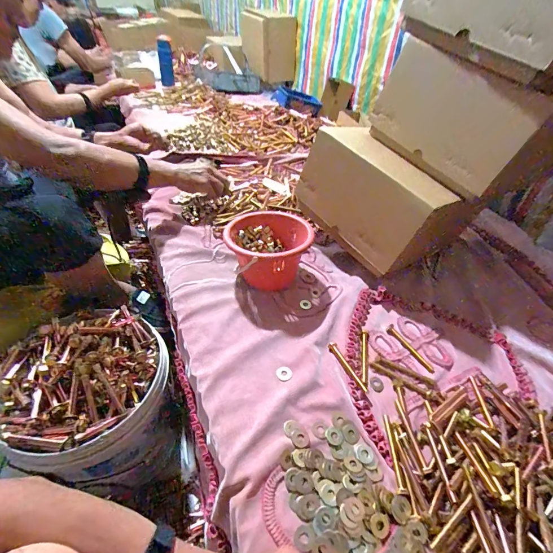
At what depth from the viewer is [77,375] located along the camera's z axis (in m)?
0.56

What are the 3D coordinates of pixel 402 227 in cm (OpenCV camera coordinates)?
(24.6, -9.6, 61.4)

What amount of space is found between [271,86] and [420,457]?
201.4 cm

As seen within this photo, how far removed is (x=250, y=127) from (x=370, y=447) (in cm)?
126.1

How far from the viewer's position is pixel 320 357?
1.811 feet

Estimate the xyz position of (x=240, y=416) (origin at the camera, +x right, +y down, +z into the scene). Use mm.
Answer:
(-53, 208, 467)

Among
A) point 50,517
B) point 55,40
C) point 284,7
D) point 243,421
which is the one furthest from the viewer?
point 284,7

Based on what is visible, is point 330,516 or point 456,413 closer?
point 330,516

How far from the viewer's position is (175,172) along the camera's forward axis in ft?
2.45

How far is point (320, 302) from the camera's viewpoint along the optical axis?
2.155 feet

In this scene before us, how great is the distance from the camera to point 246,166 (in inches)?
41.28

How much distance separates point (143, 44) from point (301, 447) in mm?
2505

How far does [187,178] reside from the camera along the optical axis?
78.0cm

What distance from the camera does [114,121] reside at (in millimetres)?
1404

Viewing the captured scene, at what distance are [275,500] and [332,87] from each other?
1.62m

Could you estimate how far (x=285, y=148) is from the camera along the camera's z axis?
1.19 metres

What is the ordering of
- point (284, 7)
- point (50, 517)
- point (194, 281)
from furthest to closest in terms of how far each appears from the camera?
point (284, 7) > point (194, 281) > point (50, 517)

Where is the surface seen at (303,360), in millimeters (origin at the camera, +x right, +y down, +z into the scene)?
(47, 146, 546)

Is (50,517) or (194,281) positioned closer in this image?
(50,517)

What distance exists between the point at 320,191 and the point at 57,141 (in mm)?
537

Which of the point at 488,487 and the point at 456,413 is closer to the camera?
the point at 488,487

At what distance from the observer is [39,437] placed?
1.688 feet

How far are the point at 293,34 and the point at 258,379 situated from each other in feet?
7.28
